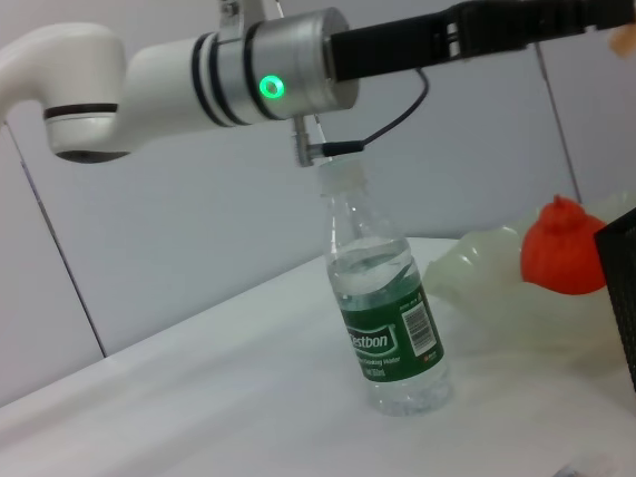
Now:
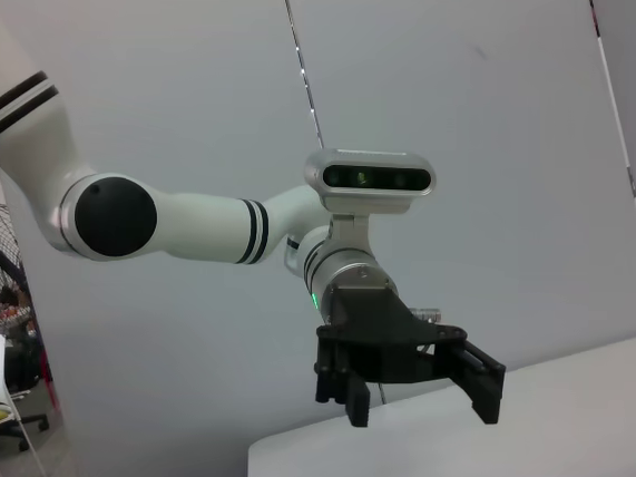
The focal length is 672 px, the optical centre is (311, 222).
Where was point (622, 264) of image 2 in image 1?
[314, 186]
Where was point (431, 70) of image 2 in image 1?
[107, 3]
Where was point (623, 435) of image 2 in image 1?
[323, 326]
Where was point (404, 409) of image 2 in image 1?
[126, 357]
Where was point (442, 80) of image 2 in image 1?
[121, 14]
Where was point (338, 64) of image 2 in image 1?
out of view
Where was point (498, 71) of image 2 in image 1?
[177, 5]
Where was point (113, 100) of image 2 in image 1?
out of view
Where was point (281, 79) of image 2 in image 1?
out of view
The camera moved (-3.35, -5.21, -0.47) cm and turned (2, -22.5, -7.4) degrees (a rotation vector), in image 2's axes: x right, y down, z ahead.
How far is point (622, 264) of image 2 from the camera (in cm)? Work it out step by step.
Same point in image 1: (314, 186)
Lens distortion: small
With the camera's turn undone = (314, 186) rotated by (-2, 22.5, 7.4) degrees = (596, 227)
Shift in y = 227 - 264 = -37 px
Pixels from centre = 227 - 222 = 5 px
Depth = (focal length * move down - pixels from centre * move ahead) / shift = (672 * (-5.21) - 5 * (-0.47)) / (-37) = (-3501.12 - (-2.35)) / (-37) = -3498.77 / (-37) = 94.6 cm
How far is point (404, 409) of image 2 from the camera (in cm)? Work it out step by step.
Same point in image 1: (126, 357)
Lens distortion: small
With the camera's turn undone = (126, 357) rotated by (-2, 22.5, 7.4) degrees = (377, 369)
Shift in y = 369 - 409 = -40 px
Pixels from centre = 369 - 222 = 147 px
Depth = (focal length * move down - pixels from centre * move ahead) / shift = (672 * (-5.21) - 147 * (-0.47)) / (-40) = (-3501.12 - (-69.09)) / (-40) = -3432.03 / (-40) = 85.8 cm
